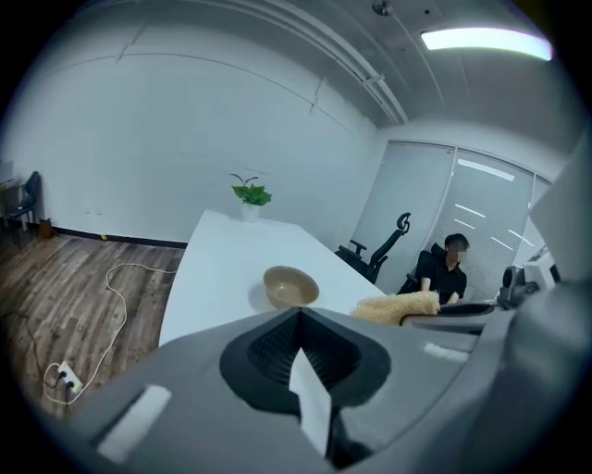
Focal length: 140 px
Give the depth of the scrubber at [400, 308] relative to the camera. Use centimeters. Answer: ~11.2 centimeters
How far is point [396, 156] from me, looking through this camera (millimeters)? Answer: ~1636 millimeters
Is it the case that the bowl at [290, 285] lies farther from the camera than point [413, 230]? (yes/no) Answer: no
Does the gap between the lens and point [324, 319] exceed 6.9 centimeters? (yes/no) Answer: yes
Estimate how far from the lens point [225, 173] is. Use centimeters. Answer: ~128.8 centimeters
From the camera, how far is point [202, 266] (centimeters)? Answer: ~28.3 centimeters
